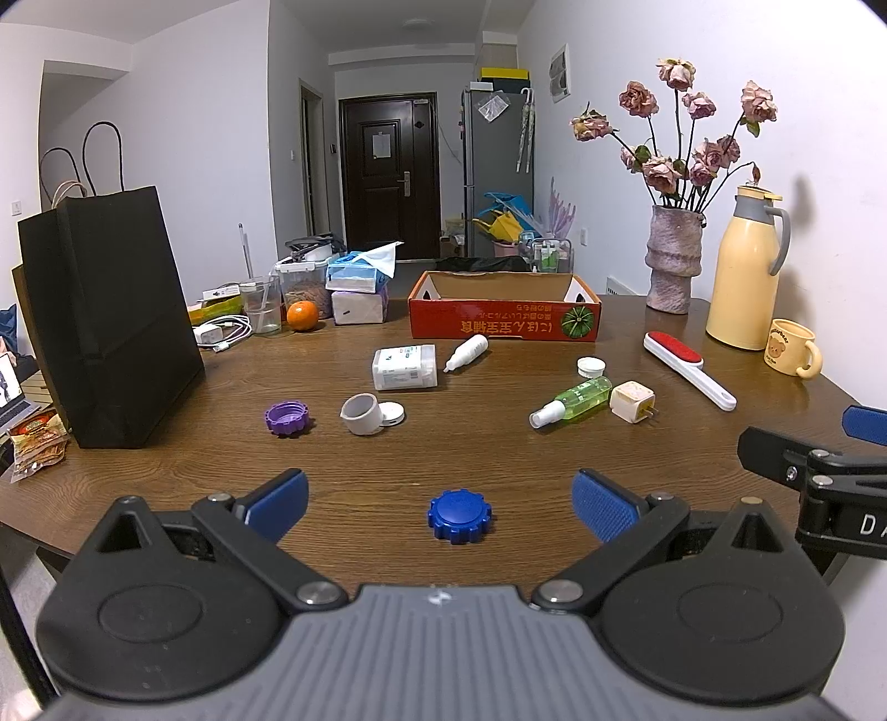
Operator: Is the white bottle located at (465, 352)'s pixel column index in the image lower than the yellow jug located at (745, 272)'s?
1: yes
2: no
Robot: 1
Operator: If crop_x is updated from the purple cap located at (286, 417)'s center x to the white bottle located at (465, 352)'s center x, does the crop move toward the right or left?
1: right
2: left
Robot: 1
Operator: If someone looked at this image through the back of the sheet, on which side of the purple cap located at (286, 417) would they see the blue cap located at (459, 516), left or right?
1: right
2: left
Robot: 2
